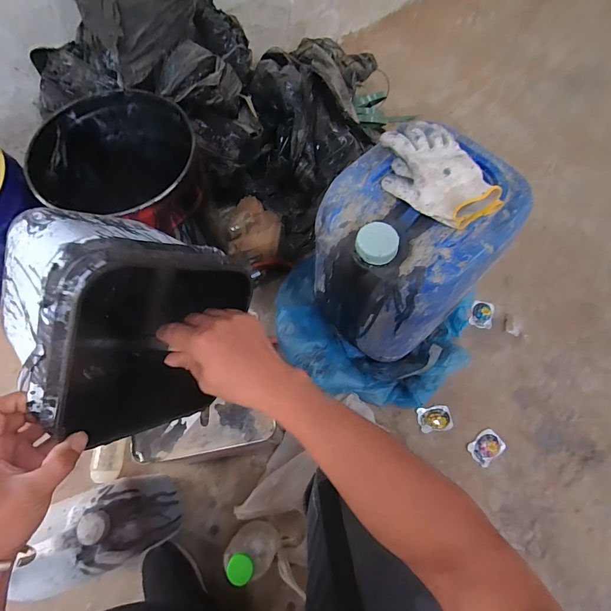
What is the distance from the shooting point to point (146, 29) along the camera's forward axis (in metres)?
0.654

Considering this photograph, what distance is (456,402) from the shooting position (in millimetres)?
826

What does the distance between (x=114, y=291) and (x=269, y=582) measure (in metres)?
0.624

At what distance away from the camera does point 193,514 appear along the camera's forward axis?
735 mm

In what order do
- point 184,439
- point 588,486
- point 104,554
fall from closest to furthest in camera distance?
point 104,554, point 184,439, point 588,486

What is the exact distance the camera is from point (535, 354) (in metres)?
0.857

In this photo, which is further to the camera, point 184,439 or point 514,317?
point 514,317

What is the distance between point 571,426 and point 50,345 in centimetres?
97.7

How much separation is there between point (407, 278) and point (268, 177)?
58.0 cm

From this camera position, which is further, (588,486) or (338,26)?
(338,26)

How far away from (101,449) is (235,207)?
650 millimetres

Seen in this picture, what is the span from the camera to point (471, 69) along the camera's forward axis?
123.4 centimetres

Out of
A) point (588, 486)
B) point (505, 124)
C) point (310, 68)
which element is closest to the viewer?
point (588, 486)

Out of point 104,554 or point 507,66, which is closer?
point 104,554

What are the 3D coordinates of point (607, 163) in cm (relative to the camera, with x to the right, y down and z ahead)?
(86.0, -40.6, 104.4)

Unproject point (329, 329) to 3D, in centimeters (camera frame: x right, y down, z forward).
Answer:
(5.7, 5.6, 85.4)

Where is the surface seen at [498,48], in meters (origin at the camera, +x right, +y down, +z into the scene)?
(0.662, -0.885, 1.260)

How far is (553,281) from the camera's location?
0.928 m

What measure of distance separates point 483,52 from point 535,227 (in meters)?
0.697

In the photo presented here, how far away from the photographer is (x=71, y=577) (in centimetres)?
51.9

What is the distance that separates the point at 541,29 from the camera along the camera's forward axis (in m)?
1.269

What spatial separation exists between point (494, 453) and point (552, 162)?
33.60 inches

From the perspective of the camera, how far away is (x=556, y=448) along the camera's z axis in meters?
0.774
